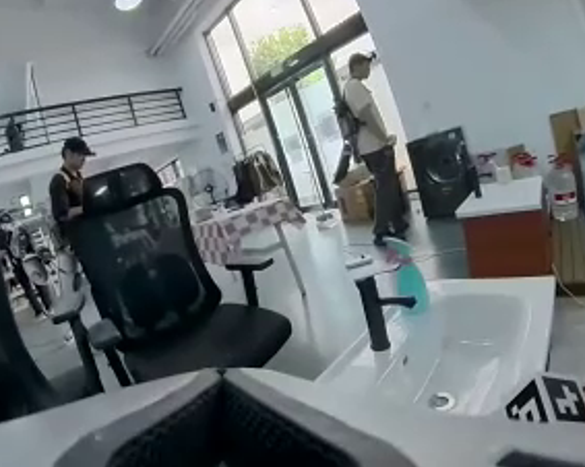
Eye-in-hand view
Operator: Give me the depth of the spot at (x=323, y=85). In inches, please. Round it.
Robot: The depth of the spot at (x=323, y=85) is 200 in.
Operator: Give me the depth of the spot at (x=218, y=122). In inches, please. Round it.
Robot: From the viewpoint of this photo, the spot at (x=218, y=122) is 245 in away.
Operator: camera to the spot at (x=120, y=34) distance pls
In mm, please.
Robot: In camera coordinates, the spot at (x=120, y=34) has a depth of 5462 mm.
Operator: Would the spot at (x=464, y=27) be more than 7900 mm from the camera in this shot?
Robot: no
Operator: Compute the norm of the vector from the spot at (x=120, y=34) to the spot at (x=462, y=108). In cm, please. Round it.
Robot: Straight-line distance, the spot at (x=120, y=34) to the spot at (x=462, y=108): 674 cm.
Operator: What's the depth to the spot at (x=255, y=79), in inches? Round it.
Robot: The camera is separated from the spot at (x=255, y=79) by 223 in.
